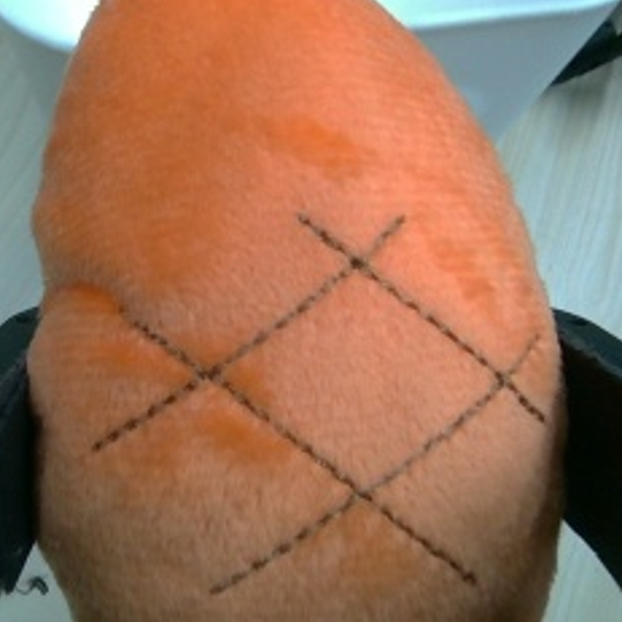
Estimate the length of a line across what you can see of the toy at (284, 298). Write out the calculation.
Real size ≈ 6.2 cm
Edge pixels: (44, 298), (545, 298)
Size in the image = 545 − 44 = 501 px
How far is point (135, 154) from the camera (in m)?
0.07
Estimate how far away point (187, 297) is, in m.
0.06
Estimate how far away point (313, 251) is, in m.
0.06
